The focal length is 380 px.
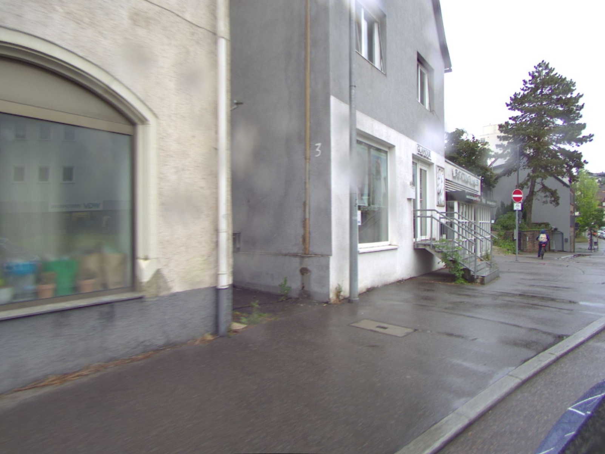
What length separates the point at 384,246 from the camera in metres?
9.01

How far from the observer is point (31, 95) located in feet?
10.6

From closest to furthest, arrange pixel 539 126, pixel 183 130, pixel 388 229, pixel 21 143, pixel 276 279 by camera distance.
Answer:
1. pixel 21 143
2. pixel 183 130
3. pixel 276 279
4. pixel 388 229
5. pixel 539 126

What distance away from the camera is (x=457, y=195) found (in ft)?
43.0

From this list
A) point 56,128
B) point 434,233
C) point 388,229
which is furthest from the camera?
point 434,233

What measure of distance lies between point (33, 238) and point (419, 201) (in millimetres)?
9869

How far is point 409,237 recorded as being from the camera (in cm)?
1000

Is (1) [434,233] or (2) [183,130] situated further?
(1) [434,233]

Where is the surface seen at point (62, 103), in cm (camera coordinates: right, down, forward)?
(-229, -114, 344)

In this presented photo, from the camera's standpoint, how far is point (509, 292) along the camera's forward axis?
8099mm

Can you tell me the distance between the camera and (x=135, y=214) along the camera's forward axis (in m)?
4.02

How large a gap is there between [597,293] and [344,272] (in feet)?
17.9

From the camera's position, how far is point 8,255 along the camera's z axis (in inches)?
132

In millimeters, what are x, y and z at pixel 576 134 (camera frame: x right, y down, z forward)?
(23845, -7820, 34294)

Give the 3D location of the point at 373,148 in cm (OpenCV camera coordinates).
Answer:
(163, -174, 876)

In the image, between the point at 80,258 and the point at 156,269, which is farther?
the point at 156,269

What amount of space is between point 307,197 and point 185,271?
3240 mm

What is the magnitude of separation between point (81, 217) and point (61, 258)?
438 mm

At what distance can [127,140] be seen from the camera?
13.5ft

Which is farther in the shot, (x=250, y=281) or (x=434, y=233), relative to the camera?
(x=434, y=233)

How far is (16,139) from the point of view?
3.46 meters

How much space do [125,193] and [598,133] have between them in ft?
141

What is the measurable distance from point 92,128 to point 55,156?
0.48 m
